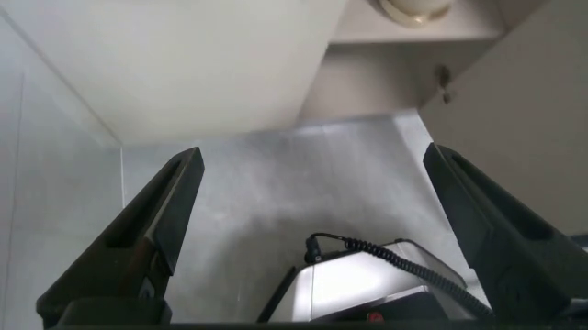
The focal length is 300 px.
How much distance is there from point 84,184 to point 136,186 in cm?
19.0

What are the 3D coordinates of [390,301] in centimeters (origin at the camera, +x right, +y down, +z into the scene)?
(18.0, 24.5, 55.2)

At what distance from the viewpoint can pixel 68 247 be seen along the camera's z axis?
1.517 feet

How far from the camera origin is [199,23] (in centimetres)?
39.3

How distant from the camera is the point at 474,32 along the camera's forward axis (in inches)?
21.31

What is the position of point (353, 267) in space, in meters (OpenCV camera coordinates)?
(0.111, 0.182, 0.553)

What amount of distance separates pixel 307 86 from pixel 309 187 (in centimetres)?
32.8

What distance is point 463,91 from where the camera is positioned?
684 mm

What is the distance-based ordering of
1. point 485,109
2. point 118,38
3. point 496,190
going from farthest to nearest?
point 485,109
point 118,38
point 496,190

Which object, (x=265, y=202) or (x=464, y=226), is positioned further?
(x=265, y=202)

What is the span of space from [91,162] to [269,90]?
0.378 meters

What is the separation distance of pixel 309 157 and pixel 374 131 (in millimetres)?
235

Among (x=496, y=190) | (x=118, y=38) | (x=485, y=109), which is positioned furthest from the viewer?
(x=485, y=109)

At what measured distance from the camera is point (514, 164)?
63.5cm

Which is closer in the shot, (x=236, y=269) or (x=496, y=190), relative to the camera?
(x=496, y=190)

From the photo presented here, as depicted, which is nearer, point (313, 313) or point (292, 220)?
point (313, 313)

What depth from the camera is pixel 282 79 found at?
558 millimetres

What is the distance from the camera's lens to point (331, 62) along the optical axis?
30.41 inches

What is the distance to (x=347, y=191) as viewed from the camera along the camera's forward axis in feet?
2.842

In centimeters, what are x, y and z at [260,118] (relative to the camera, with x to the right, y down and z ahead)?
(-7.4, -11.5, 68.7)

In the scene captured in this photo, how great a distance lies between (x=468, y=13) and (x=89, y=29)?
61.4cm

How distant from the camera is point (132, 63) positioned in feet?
1.429

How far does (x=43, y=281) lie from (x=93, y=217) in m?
0.189
